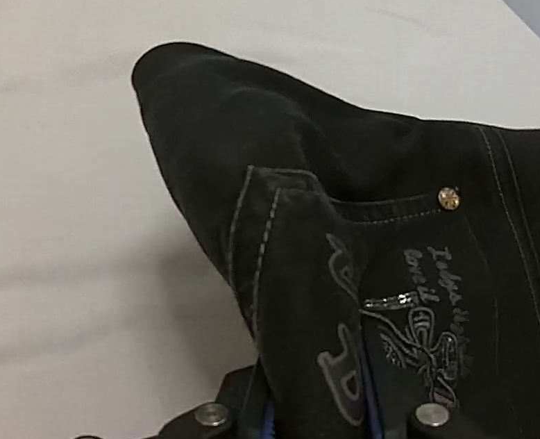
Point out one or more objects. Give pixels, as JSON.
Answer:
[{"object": "black pants", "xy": [387, 242]}]

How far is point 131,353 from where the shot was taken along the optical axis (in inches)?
8.08

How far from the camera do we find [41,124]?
0.274 m

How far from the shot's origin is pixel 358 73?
36.6cm

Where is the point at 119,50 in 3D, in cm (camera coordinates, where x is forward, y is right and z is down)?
(33.4, -13.2, -14.3)

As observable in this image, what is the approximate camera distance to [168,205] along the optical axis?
0.847 ft

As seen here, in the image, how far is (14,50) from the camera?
0.314m

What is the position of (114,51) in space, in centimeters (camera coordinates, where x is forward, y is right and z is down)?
(33.3, -13.6, -14.2)

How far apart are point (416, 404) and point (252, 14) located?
0.409 metres

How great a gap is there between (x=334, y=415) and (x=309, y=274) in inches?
1.26

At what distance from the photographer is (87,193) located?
0.823 ft

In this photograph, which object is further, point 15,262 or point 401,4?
point 401,4

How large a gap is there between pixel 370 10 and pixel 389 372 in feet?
1.544

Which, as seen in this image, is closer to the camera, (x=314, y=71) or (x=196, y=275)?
(x=196, y=275)

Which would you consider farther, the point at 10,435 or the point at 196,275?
the point at 196,275

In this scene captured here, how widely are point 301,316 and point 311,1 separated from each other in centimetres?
44.3

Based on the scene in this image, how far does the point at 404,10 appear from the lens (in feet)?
1.550

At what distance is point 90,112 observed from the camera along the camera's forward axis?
0.288 meters
